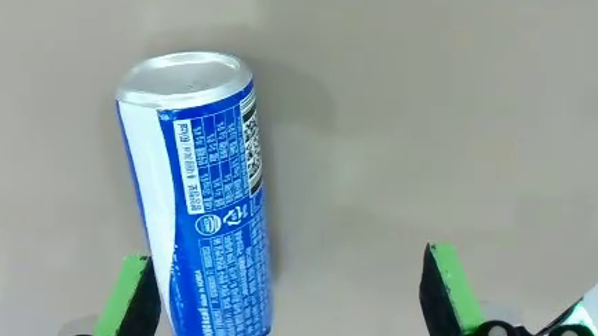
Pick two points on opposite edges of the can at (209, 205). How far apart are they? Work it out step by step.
Real size ≈ 4.6 cm
Opposite edges: (141, 213), (265, 199)
Apparent size = √((265 − 141)² + (213 − 199)²) = 125 px
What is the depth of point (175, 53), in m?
0.18
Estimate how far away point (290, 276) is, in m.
0.23
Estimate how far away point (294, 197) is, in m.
0.21
